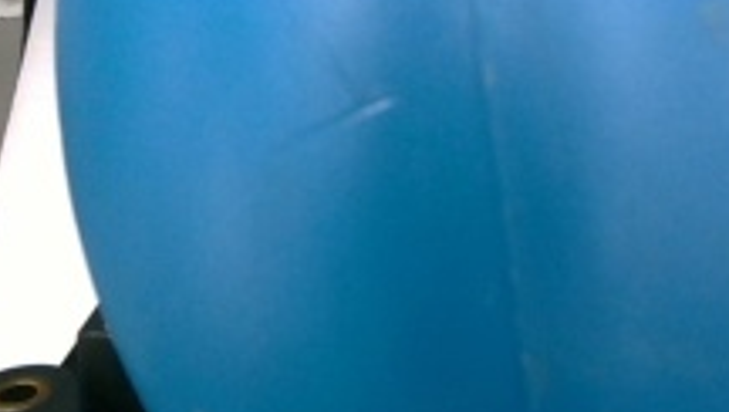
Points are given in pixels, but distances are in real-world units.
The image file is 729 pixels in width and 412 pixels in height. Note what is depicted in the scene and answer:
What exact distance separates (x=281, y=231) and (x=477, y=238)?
0.044 ft

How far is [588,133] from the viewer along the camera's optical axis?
0.167ft

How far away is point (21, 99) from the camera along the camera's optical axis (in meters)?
0.32

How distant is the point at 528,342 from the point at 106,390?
50 mm

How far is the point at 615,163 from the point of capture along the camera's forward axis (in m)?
0.05

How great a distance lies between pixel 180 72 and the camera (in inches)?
2.11

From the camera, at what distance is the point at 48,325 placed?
231 millimetres

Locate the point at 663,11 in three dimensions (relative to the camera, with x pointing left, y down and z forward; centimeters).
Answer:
(-2.1, -1.4, 5.3)

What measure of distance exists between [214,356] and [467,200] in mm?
22

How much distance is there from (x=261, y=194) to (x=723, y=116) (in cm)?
3.5

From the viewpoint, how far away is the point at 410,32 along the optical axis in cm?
4.9

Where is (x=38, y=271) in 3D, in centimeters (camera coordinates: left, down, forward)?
(11.2, 2.3, 24.8)

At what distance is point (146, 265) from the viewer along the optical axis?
57mm

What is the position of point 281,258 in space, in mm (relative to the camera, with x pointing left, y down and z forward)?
(6, 4, 52)

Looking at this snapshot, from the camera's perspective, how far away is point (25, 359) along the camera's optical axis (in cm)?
22.3

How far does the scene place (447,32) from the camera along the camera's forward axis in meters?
0.05

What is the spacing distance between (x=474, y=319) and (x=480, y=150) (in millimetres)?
12
